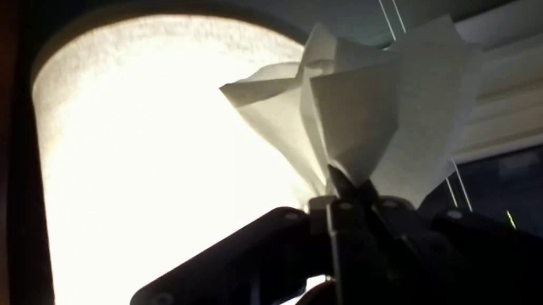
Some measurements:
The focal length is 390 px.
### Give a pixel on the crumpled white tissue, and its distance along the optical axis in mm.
(354, 116), 156 mm

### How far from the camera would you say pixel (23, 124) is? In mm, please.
407 mm

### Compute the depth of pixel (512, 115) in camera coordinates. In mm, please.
416 mm

